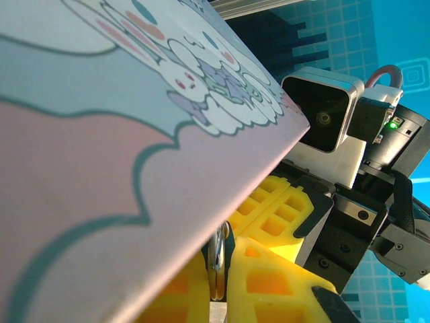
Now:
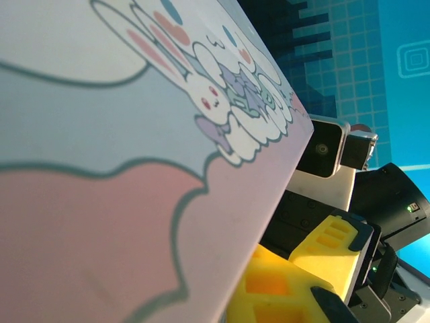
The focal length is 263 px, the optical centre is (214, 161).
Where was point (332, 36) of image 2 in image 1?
[330, 54]
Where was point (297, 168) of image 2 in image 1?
hidden
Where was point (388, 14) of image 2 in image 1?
[384, 33]
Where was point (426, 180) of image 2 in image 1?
[427, 193]
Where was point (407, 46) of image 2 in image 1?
[403, 63]
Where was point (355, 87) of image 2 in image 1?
hidden
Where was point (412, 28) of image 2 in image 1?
[407, 46]
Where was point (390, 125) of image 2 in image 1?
hidden
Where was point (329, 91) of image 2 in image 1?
hidden
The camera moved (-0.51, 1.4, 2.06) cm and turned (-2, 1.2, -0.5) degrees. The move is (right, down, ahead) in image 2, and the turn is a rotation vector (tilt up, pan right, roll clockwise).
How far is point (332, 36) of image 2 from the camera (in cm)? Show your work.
Same point in image 1: (330, 54)
Lens distortion: small
Corrected for the turn = (330, 54) rotated by (2, -1.2, 0.5) degrees = (326, 45)
Disparity in y = 45 − 36 = 9 px, too small to triangulate
Depth by eye ≈ 62.0 cm
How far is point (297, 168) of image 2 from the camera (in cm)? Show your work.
Same point in image 1: hidden, so can't triangulate
Depth by eye ≈ 20.7 cm
